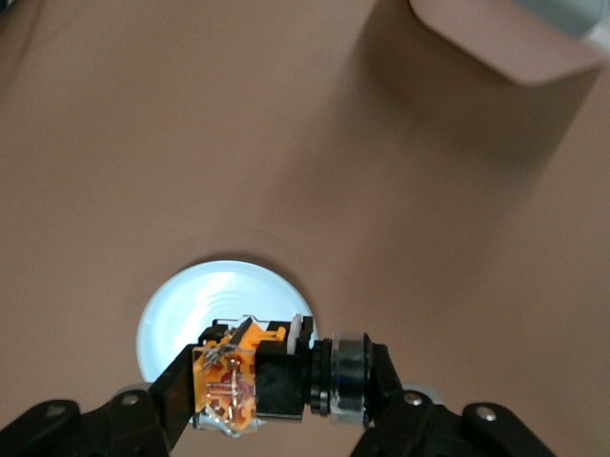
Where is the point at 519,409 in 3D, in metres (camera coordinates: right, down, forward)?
(0.257, 0.216, 0.445)

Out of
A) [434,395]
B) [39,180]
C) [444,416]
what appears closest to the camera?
[444,416]

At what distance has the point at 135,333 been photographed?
0.400 m

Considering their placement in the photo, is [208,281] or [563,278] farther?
[563,278]

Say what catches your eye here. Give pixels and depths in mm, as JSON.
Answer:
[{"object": "orange switch", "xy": [229, 380], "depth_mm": 129}]

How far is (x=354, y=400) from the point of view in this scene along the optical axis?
0.413 ft

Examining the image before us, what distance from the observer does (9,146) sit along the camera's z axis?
37.3 cm

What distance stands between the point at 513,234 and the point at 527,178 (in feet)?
0.217

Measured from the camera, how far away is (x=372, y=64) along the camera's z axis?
0.395m

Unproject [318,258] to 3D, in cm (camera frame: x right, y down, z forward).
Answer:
(1.2, 2.9, 40.9)

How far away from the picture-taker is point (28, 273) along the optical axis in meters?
0.386

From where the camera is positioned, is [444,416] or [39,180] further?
[39,180]

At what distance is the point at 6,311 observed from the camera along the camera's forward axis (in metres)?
0.387

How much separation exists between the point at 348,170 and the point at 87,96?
0.281 metres

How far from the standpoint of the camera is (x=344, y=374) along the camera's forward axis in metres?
0.128

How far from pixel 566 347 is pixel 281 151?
41.2 cm

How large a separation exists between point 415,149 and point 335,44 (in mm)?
142

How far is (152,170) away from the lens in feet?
1.269
